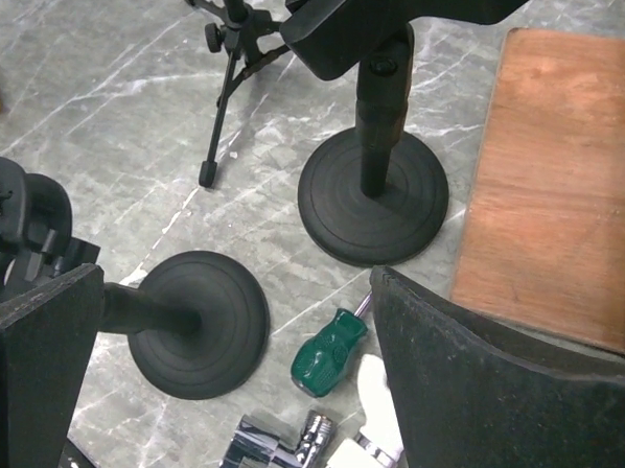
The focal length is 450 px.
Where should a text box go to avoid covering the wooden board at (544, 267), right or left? left
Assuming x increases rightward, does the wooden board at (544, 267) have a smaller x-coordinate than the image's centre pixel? no
